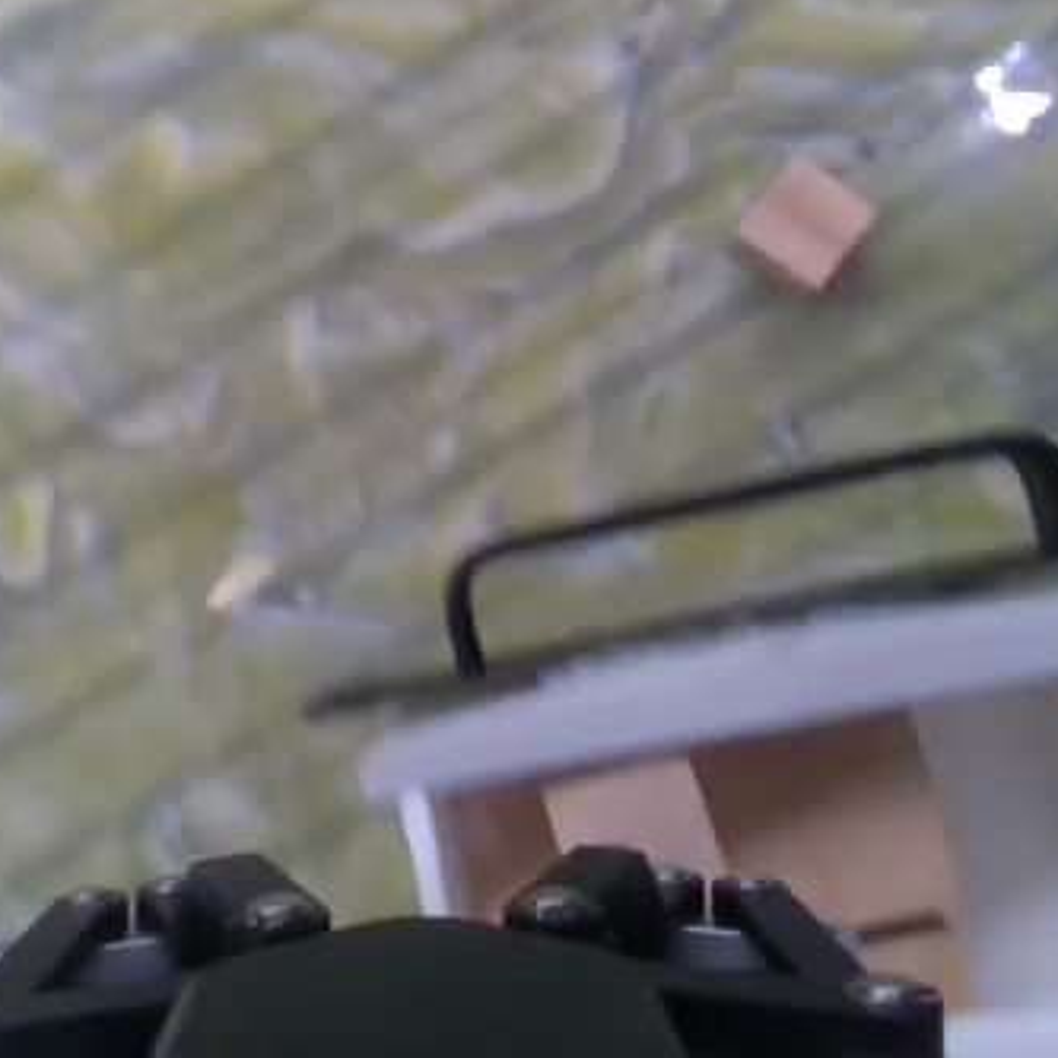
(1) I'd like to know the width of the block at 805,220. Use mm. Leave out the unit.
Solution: 30
